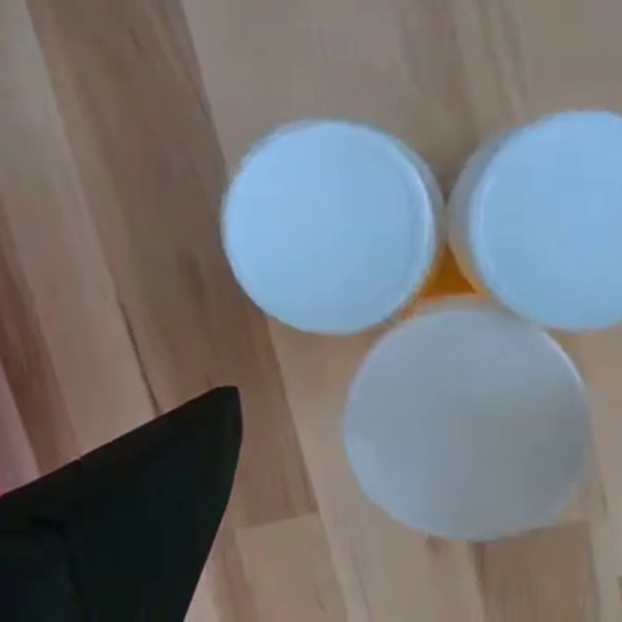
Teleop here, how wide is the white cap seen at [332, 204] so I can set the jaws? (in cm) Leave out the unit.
3.6
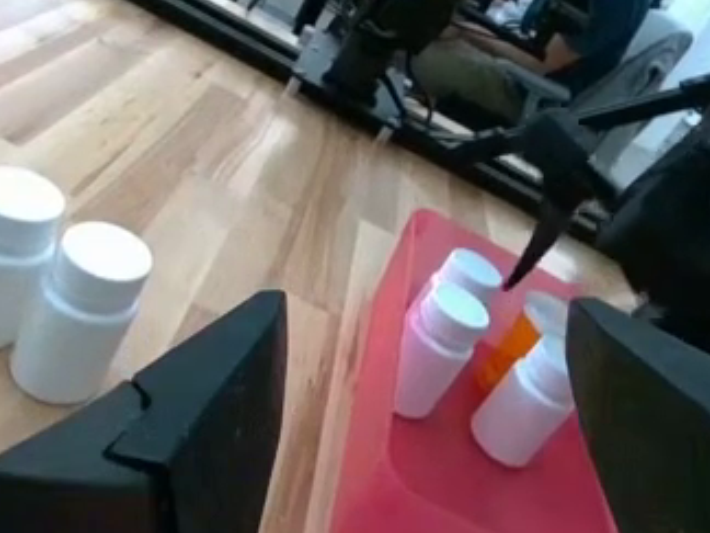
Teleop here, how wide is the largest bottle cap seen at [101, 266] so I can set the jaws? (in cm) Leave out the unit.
3.4
